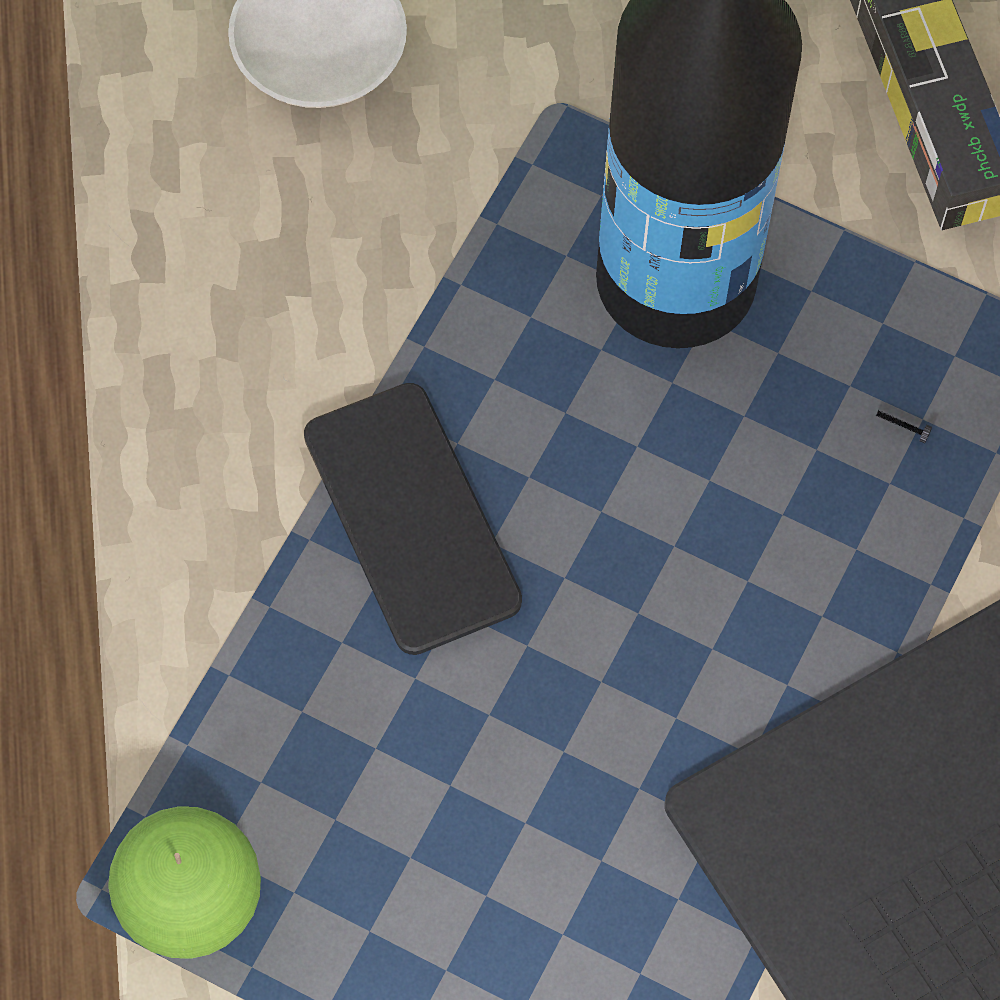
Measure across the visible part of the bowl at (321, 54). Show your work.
Physical span ≈ 9.4 cm
Endpoints: (232, 54), (401, 54)
Span in pixels = 401 - 232 = 169 px
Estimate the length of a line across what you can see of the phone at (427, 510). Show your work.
Physical span ≈ 7.0 cm
Endpoints: (352, 544), (472, 490)
Span in pixels = √((472 - 352)² + (544 - 490)²) = 132 px
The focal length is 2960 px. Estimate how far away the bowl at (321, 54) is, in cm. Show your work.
Depth = focal length × physical span / span in pixels = 2960 × 9.4 / 169 = 164.6 cm
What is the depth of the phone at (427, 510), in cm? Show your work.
Depth = focal length × physical span / span in pixels = 2960 × 7.0 / 132 = 157.0 cm
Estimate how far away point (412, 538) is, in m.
1.538
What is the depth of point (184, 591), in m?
1.534
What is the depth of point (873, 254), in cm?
161.9
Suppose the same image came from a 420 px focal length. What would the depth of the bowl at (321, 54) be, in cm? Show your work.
Depth = focal length × physical span / span in pixels = 420 × 9.4 / 169 = 23.4 cm
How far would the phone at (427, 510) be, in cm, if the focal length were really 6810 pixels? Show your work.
Depth = focal length × physical span / span in pixels = 6810 × 7.0 / 132 = 361.1 cm
